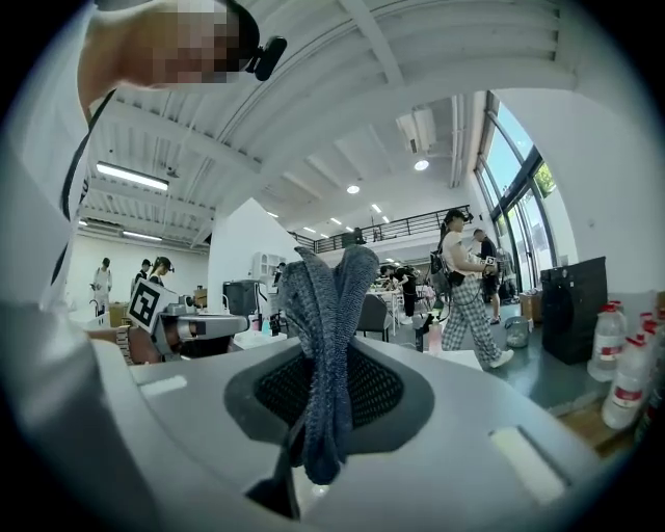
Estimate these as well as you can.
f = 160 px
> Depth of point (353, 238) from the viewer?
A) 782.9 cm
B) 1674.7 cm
A
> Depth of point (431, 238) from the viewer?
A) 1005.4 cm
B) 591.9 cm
B
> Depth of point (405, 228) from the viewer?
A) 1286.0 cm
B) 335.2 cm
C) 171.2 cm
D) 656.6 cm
D
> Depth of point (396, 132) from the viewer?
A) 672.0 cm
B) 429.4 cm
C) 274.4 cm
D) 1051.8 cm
B
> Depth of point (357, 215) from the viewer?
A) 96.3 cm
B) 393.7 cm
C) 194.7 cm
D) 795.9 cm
D
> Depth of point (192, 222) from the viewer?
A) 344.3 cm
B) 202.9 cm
A
